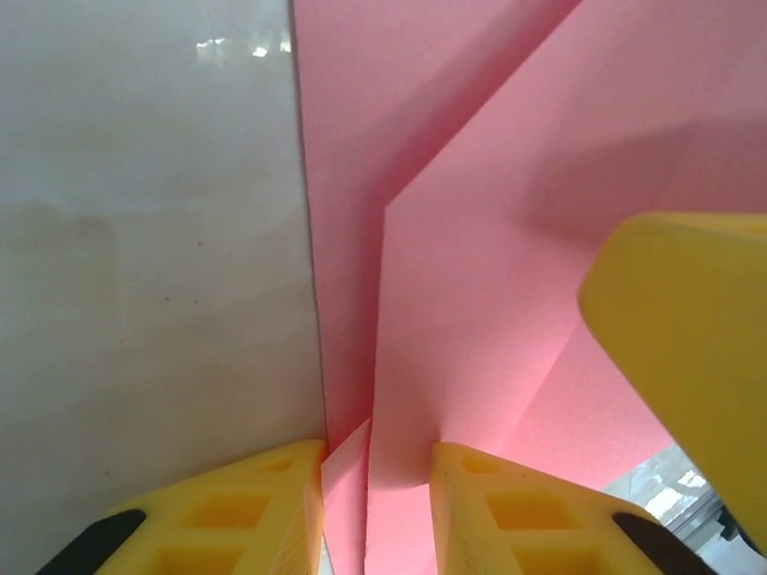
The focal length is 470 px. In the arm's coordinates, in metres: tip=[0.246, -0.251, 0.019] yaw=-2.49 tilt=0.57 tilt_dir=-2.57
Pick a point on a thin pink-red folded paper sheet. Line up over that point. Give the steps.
Thin pink-red folded paper sheet: pixel (503, 240)
Spot straight below the gripper: (374, 457)
Gap right in the picture ≈ 0.024 m
Gap up in the picture ≈ 0.043 m
Picture right, in the arm's axes = (cos(yaw), sin(yaw)) = (cos(-2.49), sin(-2.49)) = (-0.795, -0.606)
Picture up, in the arm's axes = (-sin(yaw), cos(yaw)) = (0.606, -0.795)
Move = gap right × picture right + gap up × picture up = 0.024 × (-0.795, -0.606) + 0.043 × (0.606, -0.795) = (0.007, -0.049) m
Goal = tip + move = (0.246, -0.251) + (0.007, -0.049) = (0.253, -0.300) m
Distance to move = √(0.007² + (-0.049)²) = 0.049 m
Lined up before moving (within 0.02 m)? 0.049 ≥ 0.02, so no
